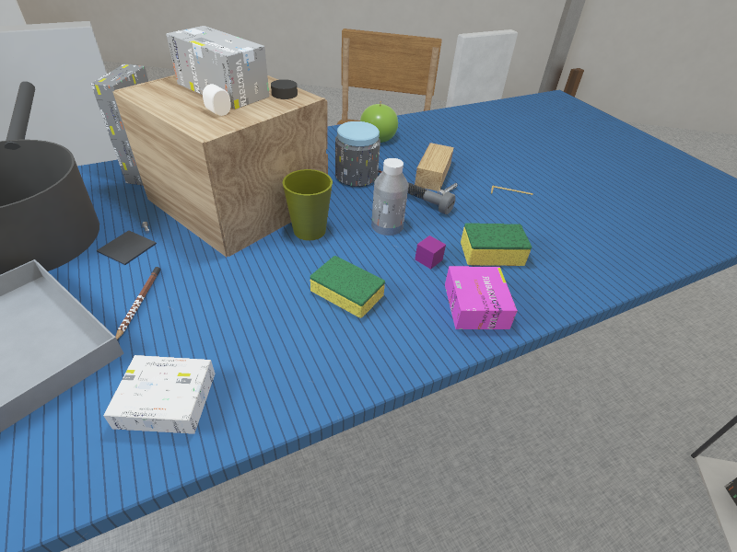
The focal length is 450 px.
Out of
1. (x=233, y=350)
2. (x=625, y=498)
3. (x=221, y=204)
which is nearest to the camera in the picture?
(x=233, y=350)

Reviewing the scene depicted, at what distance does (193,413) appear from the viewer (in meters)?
0.474

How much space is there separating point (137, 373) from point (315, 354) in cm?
20.0

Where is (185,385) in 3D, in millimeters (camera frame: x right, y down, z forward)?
(-199, 120, 490)

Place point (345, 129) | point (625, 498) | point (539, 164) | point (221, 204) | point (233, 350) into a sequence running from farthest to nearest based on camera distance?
point (625, 498) → point (539, 164) → point (345, 129) → point (221, 204) → point (233, 350)

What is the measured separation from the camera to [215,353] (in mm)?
558

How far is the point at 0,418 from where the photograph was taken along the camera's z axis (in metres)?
0.463

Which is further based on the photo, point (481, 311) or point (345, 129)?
point (345, 129)

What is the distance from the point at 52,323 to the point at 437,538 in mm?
1123

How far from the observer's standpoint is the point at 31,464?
448 millimetres

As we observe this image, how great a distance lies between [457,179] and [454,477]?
3.104ft

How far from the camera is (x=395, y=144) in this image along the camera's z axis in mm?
997

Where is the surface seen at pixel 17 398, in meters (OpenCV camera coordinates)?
(-0.364, 0.127, 0.467)

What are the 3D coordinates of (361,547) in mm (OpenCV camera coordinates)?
(-19, 740, 1226)

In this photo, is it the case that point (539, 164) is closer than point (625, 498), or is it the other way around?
point (539, 164)

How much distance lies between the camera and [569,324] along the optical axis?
627mm

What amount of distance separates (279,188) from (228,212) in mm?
97

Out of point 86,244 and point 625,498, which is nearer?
point 86,244

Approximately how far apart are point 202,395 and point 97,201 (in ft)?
1.583

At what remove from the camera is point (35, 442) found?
1.522 feet

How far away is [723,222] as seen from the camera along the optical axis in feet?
2.748

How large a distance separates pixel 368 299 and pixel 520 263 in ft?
0.872

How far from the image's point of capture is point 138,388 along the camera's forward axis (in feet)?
1.588
